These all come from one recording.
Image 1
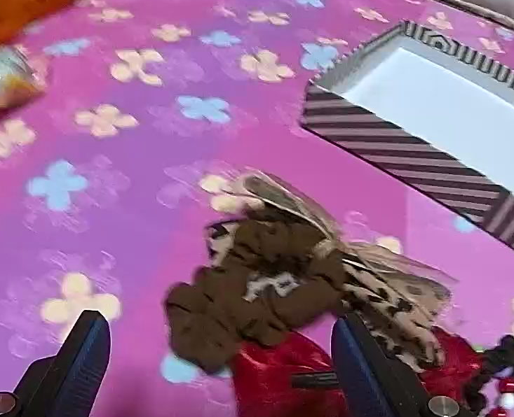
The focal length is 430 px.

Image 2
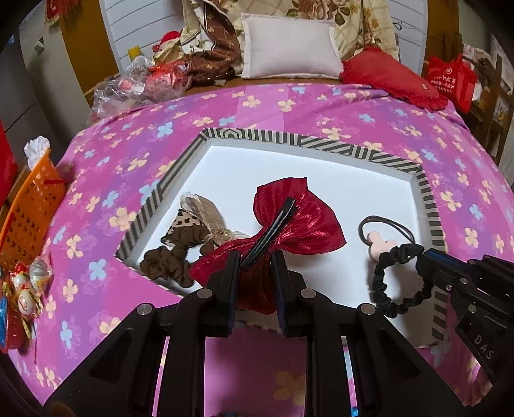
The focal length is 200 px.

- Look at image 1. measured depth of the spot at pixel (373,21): 20 in
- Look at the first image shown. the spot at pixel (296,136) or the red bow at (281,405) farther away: the spot at pixel (296,136)
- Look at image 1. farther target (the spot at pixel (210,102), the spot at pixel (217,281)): the spot at pixel (210,102)
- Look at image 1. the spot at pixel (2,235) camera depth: 8 in
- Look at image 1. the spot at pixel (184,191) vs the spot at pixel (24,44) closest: the spot at pixel (184,191)
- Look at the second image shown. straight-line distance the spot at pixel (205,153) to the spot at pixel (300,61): 23 in
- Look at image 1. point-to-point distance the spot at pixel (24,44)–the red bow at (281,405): 16 in
